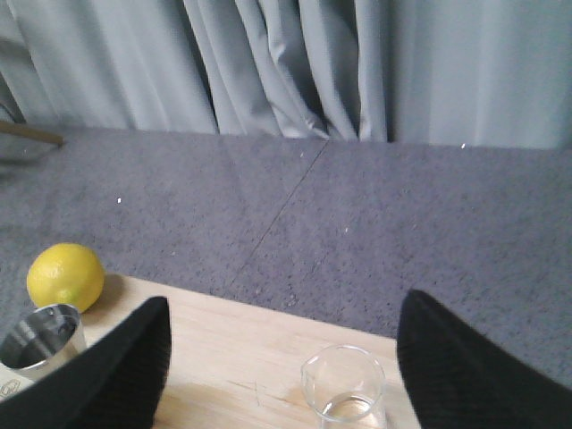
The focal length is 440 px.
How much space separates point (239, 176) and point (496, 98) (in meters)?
0.340

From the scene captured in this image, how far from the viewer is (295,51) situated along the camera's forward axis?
57.3cm

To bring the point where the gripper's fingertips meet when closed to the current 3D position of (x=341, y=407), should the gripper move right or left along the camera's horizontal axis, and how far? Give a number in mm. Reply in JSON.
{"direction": "right", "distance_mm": 36}

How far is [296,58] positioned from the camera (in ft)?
1.905

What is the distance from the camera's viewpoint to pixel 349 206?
0.518 metres

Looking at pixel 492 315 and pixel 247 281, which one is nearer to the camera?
pixel 492 315

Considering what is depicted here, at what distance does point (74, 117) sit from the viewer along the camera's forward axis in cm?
86.8

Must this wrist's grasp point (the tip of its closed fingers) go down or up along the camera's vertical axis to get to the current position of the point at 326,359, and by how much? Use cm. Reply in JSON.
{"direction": "down", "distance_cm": 8.7}

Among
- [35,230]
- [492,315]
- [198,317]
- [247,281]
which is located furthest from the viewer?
[35,230]

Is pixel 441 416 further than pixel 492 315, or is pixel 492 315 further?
pixel 492 315

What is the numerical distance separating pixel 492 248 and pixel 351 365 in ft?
0.631

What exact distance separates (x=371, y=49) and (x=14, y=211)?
560 millimetres

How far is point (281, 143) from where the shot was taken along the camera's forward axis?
2.202 ft

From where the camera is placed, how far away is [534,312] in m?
0.360

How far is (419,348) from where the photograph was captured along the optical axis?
0.101 meters

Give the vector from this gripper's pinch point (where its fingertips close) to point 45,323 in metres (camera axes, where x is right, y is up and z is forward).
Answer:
(-0.150, -0.040, 0.153)

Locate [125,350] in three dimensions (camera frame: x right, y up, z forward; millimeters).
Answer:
(-31, -28, 84)

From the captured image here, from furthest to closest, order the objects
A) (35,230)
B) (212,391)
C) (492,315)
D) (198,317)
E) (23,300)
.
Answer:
(35,230), (23,300), (198,317), (492,315), (212,391)

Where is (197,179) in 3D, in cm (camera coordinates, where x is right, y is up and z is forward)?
(-13.4, 3.7, 63.4)

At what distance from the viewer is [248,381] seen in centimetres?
33.7

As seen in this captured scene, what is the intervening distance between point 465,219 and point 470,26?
0.222 meters

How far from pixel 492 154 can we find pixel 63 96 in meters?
0.751

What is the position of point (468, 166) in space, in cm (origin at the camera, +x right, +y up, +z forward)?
(21.8, 4.7, 53.4)

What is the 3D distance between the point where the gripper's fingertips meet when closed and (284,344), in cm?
25.3

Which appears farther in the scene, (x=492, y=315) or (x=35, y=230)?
(x=35, y=230)

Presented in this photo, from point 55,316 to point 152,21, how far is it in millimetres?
509

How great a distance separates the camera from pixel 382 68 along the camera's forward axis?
55.7 cm
